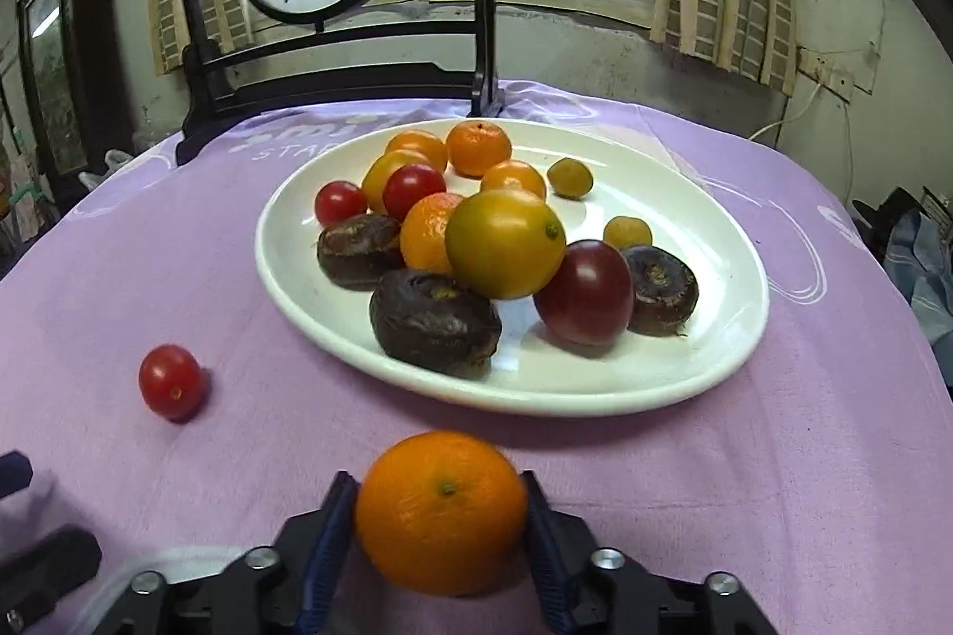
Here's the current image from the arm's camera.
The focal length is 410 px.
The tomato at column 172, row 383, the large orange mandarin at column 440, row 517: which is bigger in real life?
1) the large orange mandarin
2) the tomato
1
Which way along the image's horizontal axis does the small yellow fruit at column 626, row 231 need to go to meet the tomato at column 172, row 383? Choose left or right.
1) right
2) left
2
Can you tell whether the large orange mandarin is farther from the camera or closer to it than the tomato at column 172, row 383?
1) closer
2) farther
1
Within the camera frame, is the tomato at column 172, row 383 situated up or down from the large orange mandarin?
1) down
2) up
2
